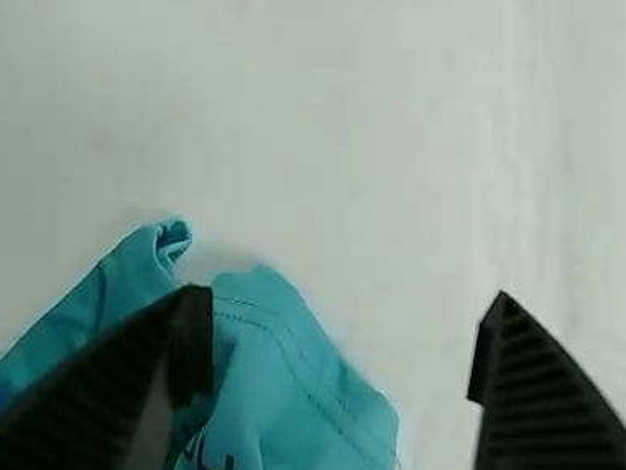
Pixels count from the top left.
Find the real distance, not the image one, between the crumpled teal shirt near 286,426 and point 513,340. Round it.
Roughly 14cm in a straight line.
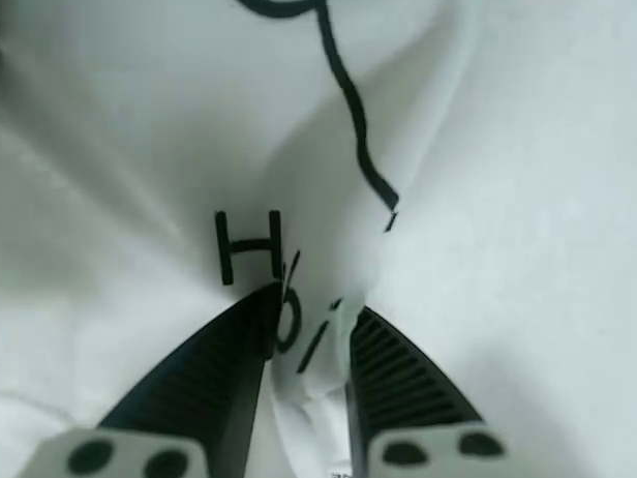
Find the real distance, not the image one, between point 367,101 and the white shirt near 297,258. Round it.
Roughly 4cm in a straight line.
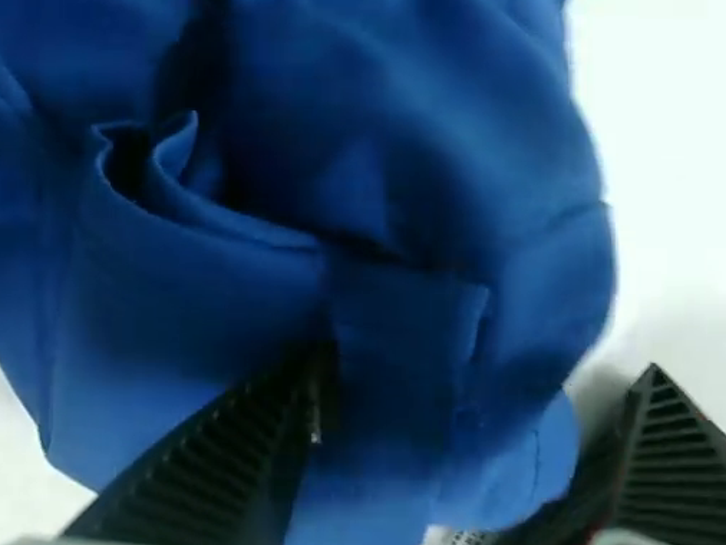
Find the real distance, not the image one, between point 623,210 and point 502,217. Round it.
Roughly 10cm in a straight line.
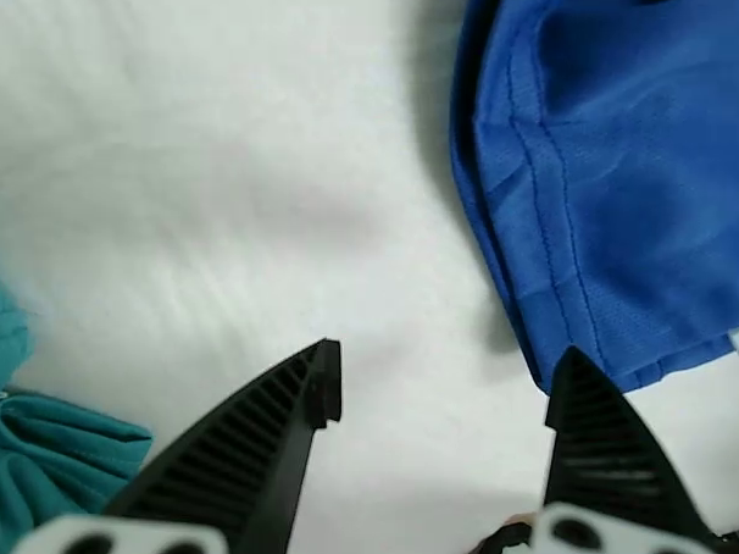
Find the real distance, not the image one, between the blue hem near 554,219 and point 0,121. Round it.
Roughly 14cm in a straight line.
